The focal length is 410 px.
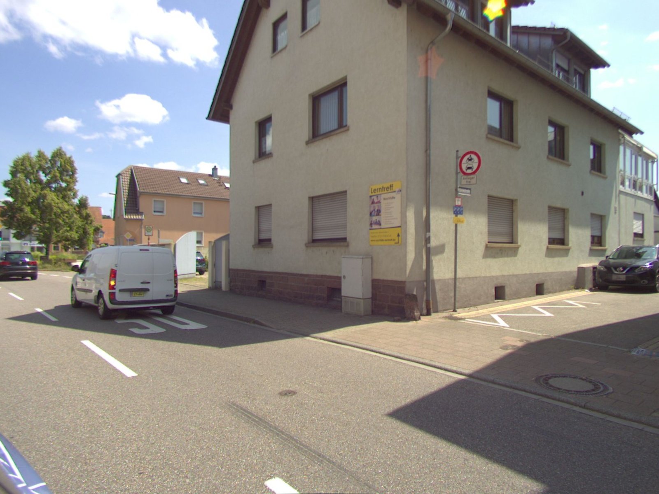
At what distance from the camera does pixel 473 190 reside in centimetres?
988

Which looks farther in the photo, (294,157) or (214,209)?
(214,209)

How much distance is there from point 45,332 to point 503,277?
10.9m

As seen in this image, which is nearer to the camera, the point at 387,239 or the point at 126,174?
the point at 387,239

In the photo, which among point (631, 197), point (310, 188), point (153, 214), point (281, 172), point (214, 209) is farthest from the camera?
point (214, 209)

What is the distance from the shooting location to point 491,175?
36.8ft

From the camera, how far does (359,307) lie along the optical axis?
9.72 metres

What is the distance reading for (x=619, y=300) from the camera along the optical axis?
37.6 ft

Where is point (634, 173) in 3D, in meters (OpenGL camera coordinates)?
(14.28, 3.33, -19.18)

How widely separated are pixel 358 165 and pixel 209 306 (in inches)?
234

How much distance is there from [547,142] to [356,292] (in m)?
8.65

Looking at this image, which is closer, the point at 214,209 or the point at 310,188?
the point at 310,188

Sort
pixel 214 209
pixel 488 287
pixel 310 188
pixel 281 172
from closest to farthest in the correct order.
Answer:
1. pixel 488 287
2. pixel 310 188
3. pixel 281 172
4. pixel 214 209

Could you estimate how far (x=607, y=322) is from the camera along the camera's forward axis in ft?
26.9

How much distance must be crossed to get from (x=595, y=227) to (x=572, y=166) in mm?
3379

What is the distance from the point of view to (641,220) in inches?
787

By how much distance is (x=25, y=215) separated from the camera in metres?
36.5

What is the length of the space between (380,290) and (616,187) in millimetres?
14188

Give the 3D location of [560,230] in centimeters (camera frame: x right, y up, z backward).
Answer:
(807, 56, -1432)

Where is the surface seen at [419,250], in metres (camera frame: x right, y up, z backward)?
(2.02, -0.09, -9.17)

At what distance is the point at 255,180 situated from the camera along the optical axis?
14.3 m

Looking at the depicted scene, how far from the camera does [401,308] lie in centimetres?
907

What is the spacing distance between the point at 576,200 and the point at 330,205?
9.56 meters
